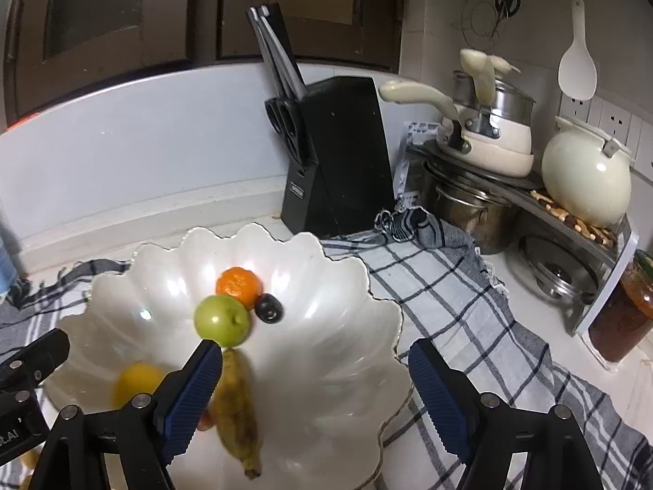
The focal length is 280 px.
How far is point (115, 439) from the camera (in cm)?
5.4
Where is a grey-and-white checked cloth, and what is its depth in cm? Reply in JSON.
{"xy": [421, 262], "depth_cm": 37.5}
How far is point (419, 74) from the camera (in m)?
0.43
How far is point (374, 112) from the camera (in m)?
0.32
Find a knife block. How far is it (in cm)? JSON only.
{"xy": [337, 192], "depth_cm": 37.2}
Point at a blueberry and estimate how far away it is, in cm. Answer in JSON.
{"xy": [268, 308], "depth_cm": 26.4}
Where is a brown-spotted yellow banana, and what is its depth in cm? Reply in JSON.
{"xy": [230, 408], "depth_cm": 17.4}
